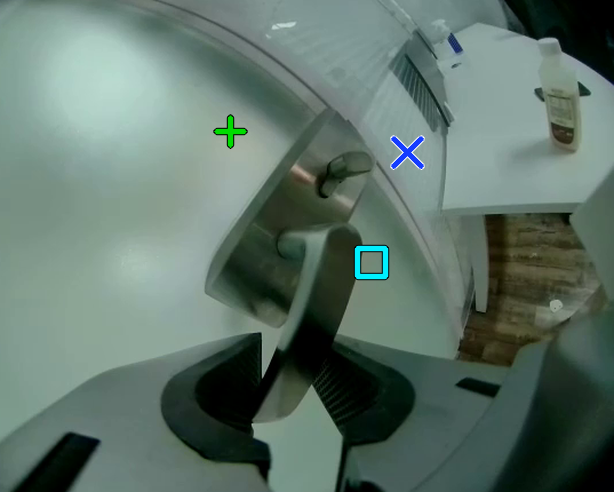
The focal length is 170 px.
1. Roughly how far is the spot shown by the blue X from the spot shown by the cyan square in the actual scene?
A straight line from the spot shown by the blue X to the spot shown by the cyan square would be 0.217 metres long.
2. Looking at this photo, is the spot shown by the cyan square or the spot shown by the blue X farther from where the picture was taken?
When the spot shown by the cyan square and the spot shown by the blue X are compared by camera distance, the farther is the spot shown by the blue X.
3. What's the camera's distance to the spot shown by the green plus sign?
The picture puts the spot shown by the green plus sign at a depth of 0.133 metres.
